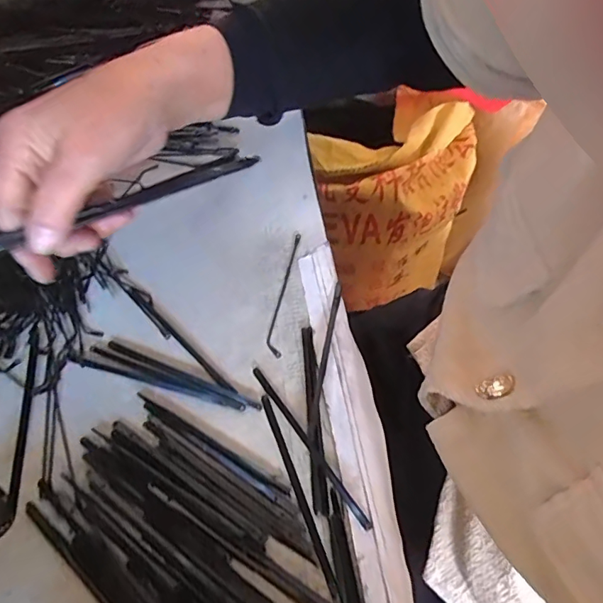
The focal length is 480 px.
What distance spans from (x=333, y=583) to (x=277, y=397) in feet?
0.300

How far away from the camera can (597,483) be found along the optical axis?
0.178 metres

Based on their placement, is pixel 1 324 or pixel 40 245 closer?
pixel 40 245

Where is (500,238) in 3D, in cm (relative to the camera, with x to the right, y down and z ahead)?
(10.2, -3.3, 24.7)

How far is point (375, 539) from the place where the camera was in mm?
215

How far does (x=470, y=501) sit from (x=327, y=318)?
0.394ft

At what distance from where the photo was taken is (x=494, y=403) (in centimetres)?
22.0

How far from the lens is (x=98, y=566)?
220 millimetres

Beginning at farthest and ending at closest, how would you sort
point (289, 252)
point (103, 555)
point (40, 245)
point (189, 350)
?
point (289, 252) > point (189, 350) > point (40, 245) > point (103, 555)

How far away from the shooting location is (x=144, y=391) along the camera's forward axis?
0.870ft

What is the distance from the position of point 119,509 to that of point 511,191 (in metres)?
0.245

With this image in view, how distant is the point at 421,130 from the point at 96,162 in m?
0.524

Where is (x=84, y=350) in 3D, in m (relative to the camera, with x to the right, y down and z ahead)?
(-0.127, 0.028, 0.281)

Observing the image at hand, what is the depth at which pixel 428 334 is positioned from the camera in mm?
396

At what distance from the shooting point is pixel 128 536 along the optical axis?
22.5 cm

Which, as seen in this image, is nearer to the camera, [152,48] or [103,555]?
[103,555]

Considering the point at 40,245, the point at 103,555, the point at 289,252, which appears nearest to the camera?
the point at 103,555

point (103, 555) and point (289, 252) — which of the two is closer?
point (103, 555)

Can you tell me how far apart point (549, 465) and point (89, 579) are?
20.9cm

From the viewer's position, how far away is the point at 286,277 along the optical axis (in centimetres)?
30.0

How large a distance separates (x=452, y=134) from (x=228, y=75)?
46.5cm

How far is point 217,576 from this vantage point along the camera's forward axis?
0.702 feet

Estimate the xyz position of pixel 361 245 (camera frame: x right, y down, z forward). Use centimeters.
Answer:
(8.5, -8.0, 68.4)
